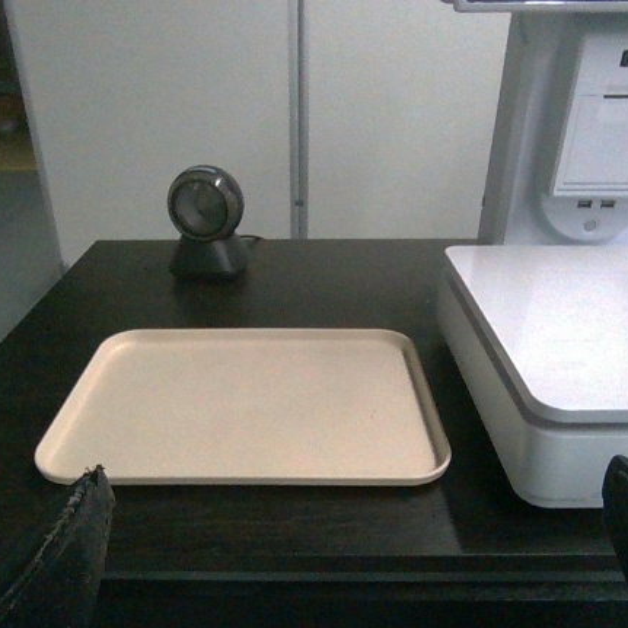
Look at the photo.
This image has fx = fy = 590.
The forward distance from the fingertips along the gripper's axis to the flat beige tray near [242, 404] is 337 millimeters.
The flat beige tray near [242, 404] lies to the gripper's left.
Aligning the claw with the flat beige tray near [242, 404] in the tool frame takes 56 millimeters left and 213 millimeters down.
